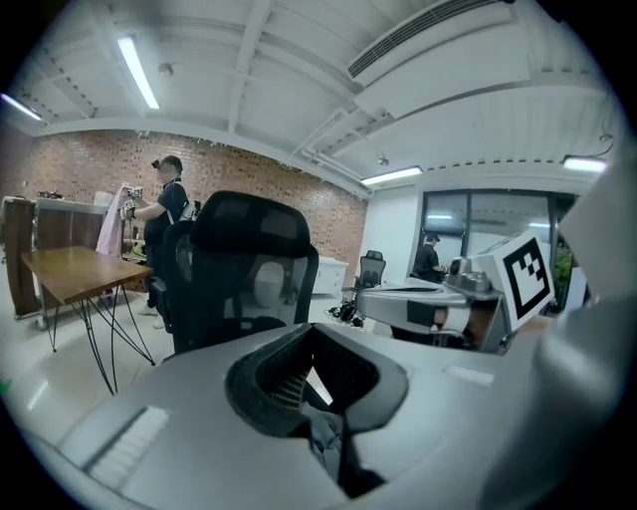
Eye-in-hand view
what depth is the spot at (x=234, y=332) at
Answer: approx. 40.2 centimeters
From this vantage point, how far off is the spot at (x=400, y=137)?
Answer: approx. 173.1 centimeters
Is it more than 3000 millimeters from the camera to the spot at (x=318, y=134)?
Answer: no
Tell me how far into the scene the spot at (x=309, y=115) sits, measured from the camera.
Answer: approx. 171.8 centimeters
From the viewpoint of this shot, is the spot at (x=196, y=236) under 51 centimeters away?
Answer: yes
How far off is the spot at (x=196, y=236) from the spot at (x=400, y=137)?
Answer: approx. 269.9 centimeters
